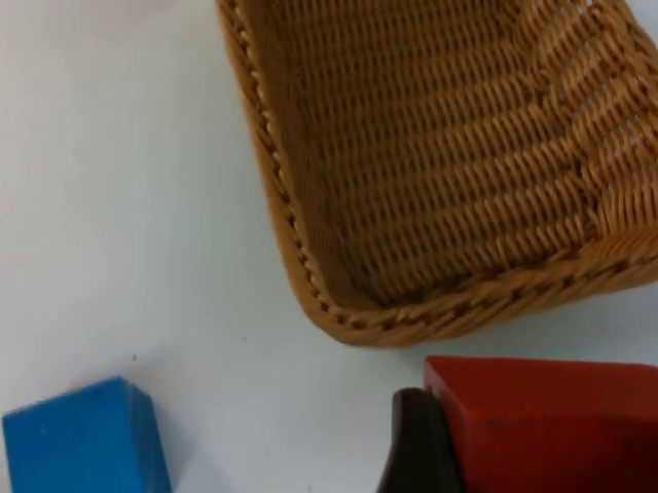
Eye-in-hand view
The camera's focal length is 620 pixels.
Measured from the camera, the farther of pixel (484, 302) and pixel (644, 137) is pixel (644, 137).
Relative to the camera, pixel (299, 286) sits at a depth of 25.9 cm.
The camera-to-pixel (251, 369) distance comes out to 31.1 cm.
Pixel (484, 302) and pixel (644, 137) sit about 12.5 cm from each other.
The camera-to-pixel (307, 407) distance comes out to 30.4 cm.
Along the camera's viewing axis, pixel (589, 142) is 33.1 cm out.
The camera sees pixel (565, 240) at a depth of 32.2 cm.
